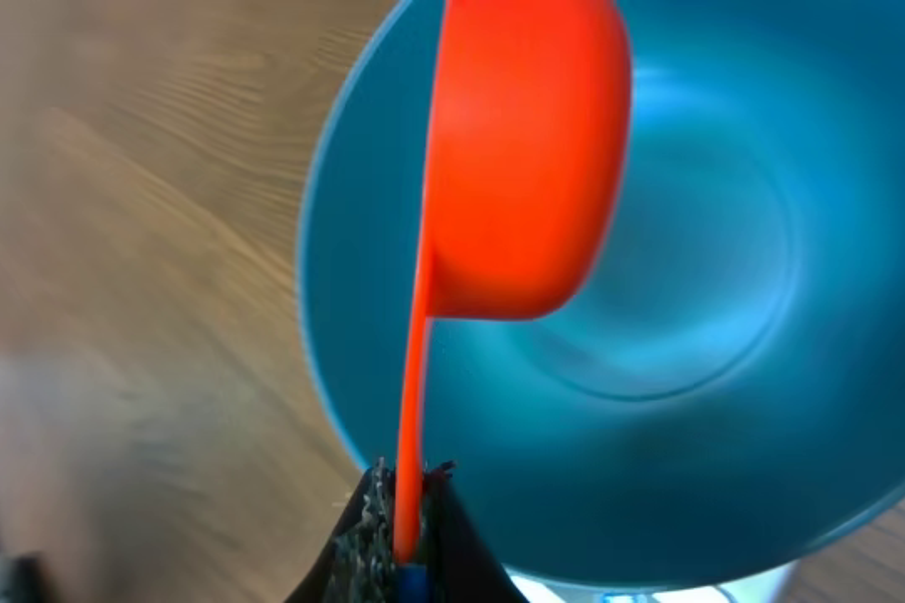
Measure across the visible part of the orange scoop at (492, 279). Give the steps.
True span ≈ 2.8 cm
Edge pixels: (417, 272), (575, 288)
Apparent span = √((575 − 417)² + (288 − 272)²) = 159 px
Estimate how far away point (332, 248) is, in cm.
17.8
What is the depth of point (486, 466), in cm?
15.9
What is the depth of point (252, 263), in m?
0.363
